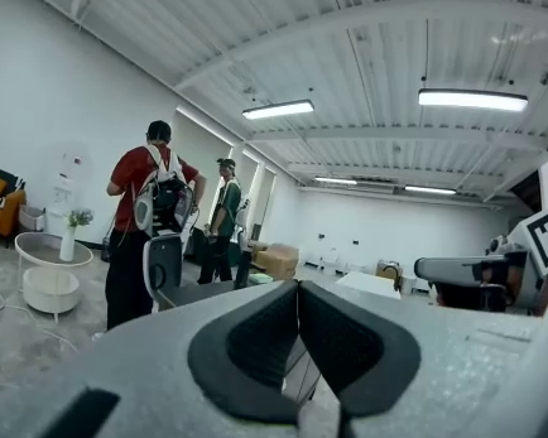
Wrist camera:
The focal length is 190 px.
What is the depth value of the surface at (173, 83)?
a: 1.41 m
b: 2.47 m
b
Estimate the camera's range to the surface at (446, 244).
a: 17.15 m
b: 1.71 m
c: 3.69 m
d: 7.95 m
c
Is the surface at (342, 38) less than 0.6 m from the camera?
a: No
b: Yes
a
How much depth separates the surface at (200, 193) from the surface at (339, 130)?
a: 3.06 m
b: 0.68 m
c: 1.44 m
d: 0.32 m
c
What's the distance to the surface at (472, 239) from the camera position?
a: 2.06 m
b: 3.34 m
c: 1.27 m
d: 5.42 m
b
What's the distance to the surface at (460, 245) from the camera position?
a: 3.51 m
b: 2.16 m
a
